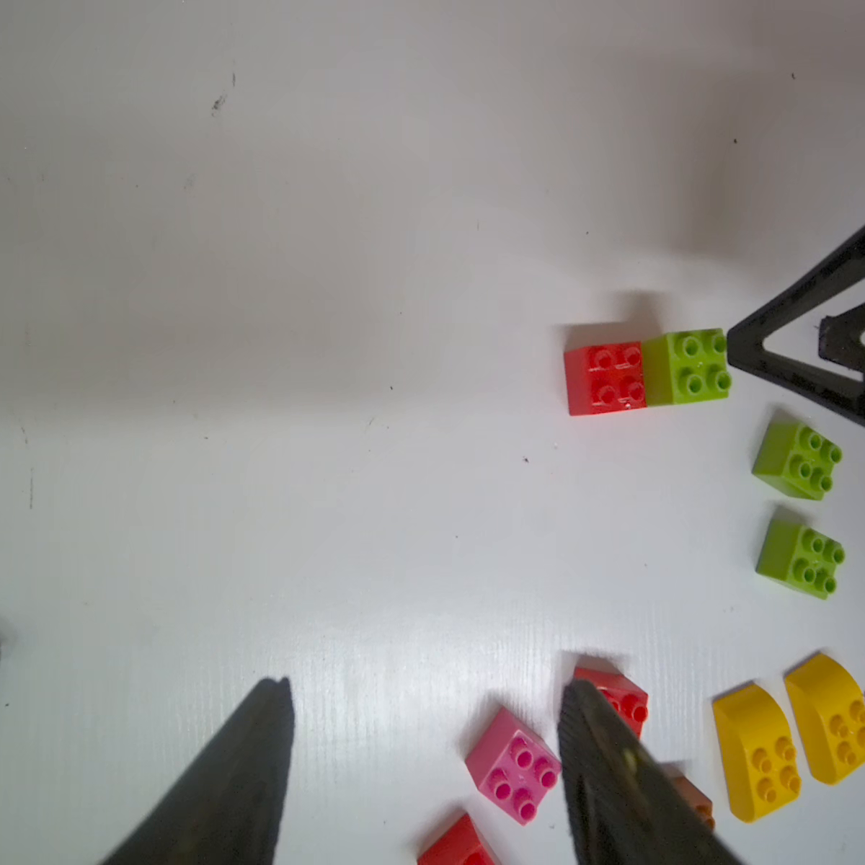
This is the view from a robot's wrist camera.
Splitting the image down the middle, would the left piece hold more or less of the small red plastic brick located at (604, 370) than the right piece?

less

If the photo were rotated a quarter turn counterclockwise, would the small red plastic brick located at (604, 370) end up nearer the bottom or top?

top

